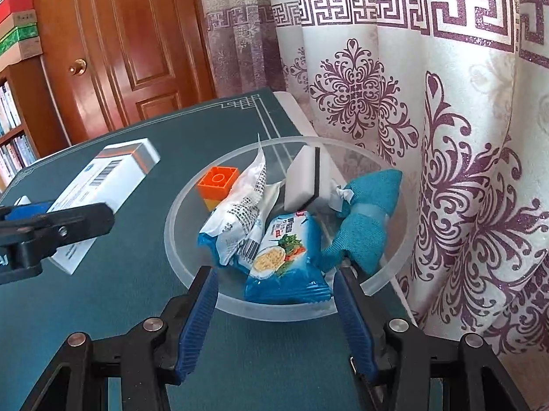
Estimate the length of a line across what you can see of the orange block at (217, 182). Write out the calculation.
Real size ≈ 4.4 cm
Edges: (202, 198), (233, 167)
Apparent size = sqrt((233 - 202)^2 + (198 - 167)^2) = 44 px
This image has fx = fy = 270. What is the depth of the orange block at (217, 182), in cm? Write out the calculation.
Depth = focal length * real size / apparent size = 270 * 4.4 / 44 = 27.0 cm
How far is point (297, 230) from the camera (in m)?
0.20
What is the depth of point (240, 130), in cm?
43.9
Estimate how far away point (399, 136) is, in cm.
22.9
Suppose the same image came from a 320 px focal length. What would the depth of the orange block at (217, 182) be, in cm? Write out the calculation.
Depth = focal length * real size / apparent size = 320 * 4.4 / 44 = 32.0 cm
